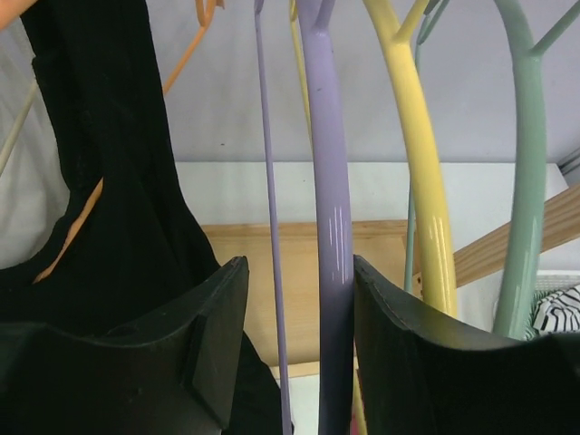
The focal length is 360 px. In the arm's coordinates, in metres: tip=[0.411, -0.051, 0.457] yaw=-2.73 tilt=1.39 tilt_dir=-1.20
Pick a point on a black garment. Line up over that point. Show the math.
Black garment: pixel (141, 251)
Going straight down, the gripper lands at: (296, 263)
Gap right in the picture ≈ -0.086 m
Gap up in the picture ≈ 0.038 m
Picture right, in the arm's axes = (cos(yaw), sin(yaw)) = (cos(-2.73), sin(-2.73)) = (-0.916, -0.400)
Picture up, in the arm's axes = (-sin(yaw), cos(yaw)) = (0.400, -0.916)
Move = gap right × picture right + gap up × picture up = -0.086 × (-0.916, -0.400) + 0.038 × (0.400, -0.916) = (0.094, 0.000) m
Goal = tip + move = (0.411, -0.051) + (0.094, 0.000) = (0.505, -0.051) m
Distance to move = √(0.094² + 0.000²) = 0.094 m
Lined up before the move (within 0.02 m)? 0.094 ≥ 0.02, so no
